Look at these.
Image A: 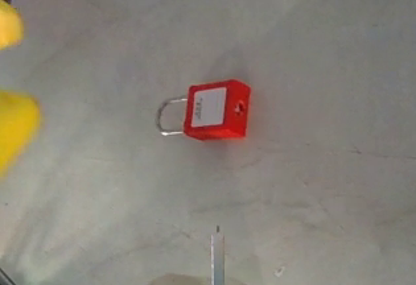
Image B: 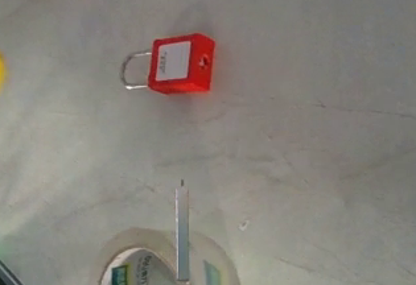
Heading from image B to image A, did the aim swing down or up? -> up
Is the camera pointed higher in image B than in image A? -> no
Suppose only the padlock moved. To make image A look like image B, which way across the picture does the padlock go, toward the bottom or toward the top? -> toward the top
